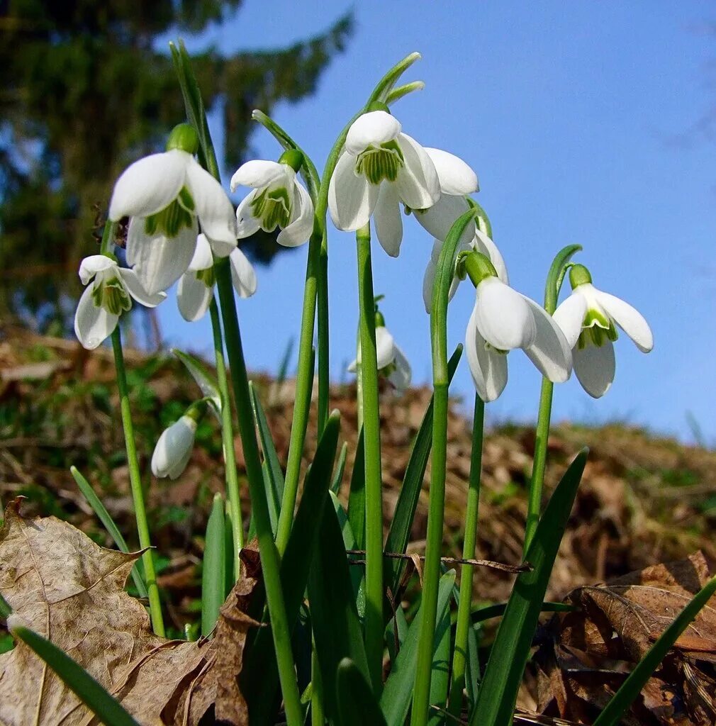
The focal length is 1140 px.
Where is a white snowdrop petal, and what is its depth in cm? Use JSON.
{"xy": [484, 363], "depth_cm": 22.3}
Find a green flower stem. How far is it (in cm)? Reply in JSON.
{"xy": [370, 467], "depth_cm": 22.0}
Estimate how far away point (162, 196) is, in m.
0.192
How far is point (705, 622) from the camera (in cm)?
25.9
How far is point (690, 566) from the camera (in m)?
0.278
